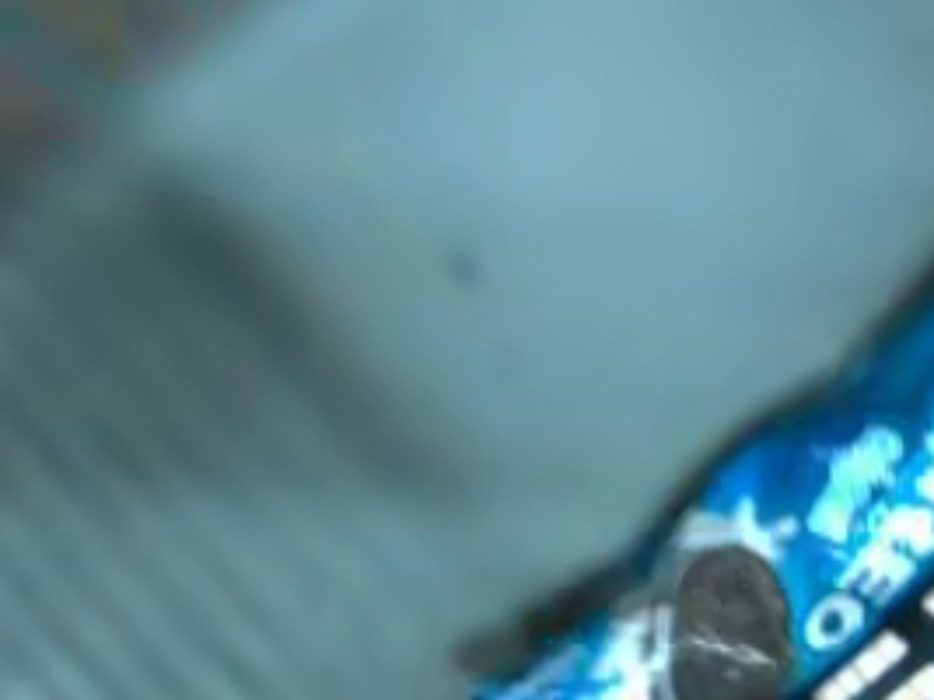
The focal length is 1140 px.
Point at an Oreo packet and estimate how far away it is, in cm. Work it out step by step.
Position in the image: (834, 572)
Opposite edges: (732, 446), (884, 620)
Size in pixels = sqrt((884 - 732)^2 + (620 - 446)^2) = 231 px
True size ≈ 5.8 cm
Distance = focal length * true size / size in pixels = 1140 * 5.8 / 231 = 28.6 cm
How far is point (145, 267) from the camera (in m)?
0.31
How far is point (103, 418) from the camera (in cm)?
30.8
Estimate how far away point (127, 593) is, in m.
0.31
